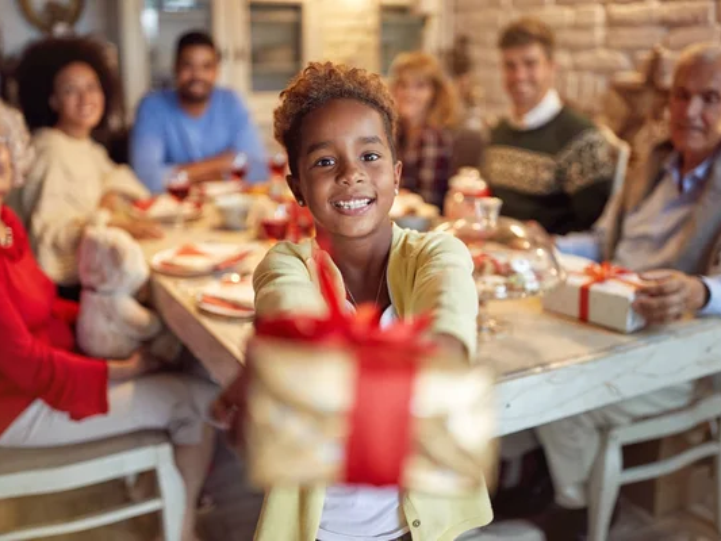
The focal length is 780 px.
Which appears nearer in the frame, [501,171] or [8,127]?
[8,127]

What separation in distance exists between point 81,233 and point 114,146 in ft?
4.40

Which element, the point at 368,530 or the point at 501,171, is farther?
the point at 501,171

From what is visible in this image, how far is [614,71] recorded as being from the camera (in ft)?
10.5

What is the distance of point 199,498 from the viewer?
6.92ft

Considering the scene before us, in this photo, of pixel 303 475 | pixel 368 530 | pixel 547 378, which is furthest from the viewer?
pixel 547 378

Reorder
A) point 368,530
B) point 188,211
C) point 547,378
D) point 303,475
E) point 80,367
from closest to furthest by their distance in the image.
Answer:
point 303,475 < point 368,530 < point 547,378 < point 80,367 < point 188,211

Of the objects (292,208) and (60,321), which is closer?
(60,321)

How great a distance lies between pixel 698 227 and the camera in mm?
1738

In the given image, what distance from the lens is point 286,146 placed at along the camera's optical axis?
3.29 feet

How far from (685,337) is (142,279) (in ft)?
3.72

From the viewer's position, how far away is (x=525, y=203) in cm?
259

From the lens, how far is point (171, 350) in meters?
1.82

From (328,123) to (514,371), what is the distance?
566 millimetres

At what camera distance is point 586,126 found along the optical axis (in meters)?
2.49

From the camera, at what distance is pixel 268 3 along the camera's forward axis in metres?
4.12

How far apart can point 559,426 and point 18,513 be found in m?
1.43

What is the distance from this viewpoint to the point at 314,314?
0.76 meters

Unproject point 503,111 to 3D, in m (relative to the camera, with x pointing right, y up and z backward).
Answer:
(0.72, 0.80, -3.91)

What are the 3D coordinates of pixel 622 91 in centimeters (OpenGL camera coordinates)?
(103, 70, -305)

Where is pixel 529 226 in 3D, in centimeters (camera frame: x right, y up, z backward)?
(36, 9, -167)

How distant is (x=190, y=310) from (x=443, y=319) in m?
0.95

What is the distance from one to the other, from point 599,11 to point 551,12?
29cm
